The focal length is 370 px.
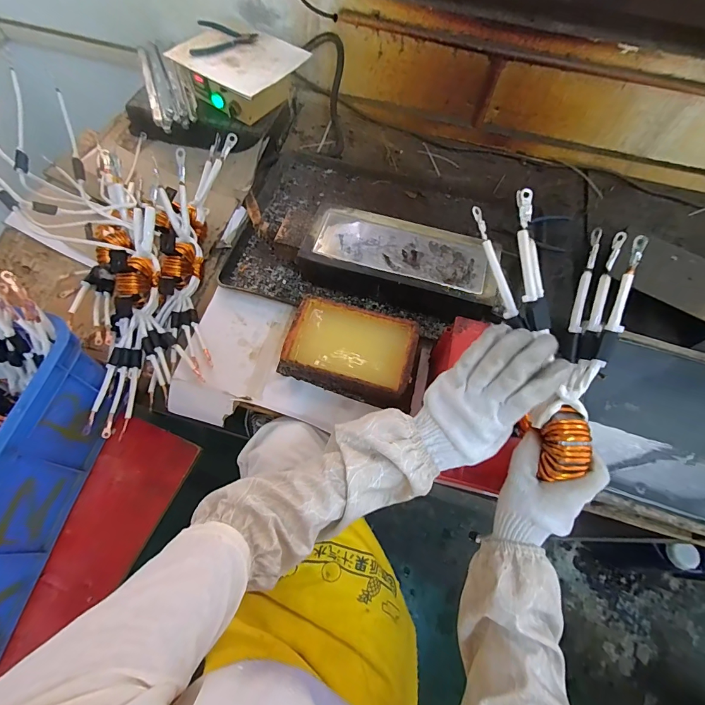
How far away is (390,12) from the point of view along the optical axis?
2.545 ft

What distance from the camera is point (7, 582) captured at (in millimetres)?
508

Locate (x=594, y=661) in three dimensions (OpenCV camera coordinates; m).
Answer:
(0.727, 0.928, 1.116)

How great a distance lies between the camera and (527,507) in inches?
15.23

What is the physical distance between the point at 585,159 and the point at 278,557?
1.06 m

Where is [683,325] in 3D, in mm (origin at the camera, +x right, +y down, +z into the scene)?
(594, -48, 665)

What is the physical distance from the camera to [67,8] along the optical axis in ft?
3.38

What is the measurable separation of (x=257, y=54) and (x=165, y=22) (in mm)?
353

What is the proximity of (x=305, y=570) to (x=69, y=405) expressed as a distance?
42.6 cm

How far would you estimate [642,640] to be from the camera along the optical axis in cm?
114.5

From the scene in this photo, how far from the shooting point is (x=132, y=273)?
1.953 feet

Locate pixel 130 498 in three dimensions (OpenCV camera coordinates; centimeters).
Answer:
(-37.2, 24.5, 62.1)

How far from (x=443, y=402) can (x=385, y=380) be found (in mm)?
191

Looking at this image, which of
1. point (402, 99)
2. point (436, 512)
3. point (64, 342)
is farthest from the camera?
point (436, 512)

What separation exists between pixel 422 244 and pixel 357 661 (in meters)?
0.60

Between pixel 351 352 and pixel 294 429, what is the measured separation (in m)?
0.14

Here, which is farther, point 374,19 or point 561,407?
point 374,19

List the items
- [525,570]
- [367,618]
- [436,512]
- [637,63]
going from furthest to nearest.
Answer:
[436,512], [637,63], [367,618], [525,570]

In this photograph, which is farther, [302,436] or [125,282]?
[125,282]

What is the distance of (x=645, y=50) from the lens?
0.72 metres

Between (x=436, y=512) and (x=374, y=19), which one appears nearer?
(x=374, y=19)

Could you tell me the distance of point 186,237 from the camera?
2.235 feet

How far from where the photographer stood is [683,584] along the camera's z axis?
3.979ft
